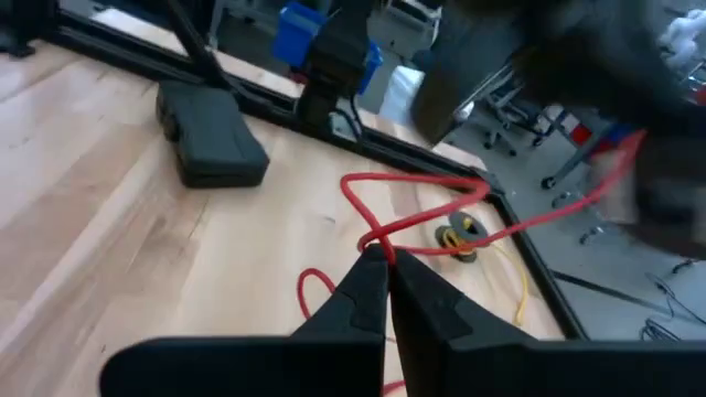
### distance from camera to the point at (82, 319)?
24.0 cm

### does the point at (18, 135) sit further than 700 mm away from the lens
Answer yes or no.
no

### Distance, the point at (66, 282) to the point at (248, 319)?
13.1 cm

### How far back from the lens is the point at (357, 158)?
56.9 cm

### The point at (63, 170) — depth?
32.0 cm

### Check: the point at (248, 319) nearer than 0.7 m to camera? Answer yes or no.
yes

